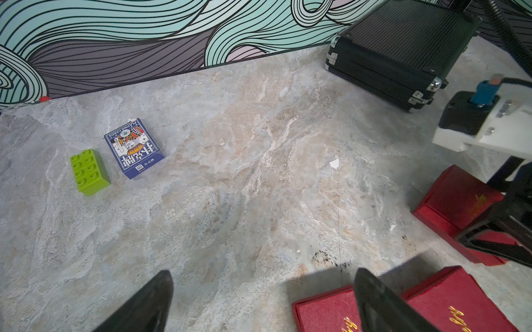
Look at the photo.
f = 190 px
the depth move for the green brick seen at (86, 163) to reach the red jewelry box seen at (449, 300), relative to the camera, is closer
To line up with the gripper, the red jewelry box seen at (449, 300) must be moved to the left in this image.
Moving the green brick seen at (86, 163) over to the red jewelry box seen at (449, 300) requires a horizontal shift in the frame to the right.
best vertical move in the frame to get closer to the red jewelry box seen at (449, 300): down
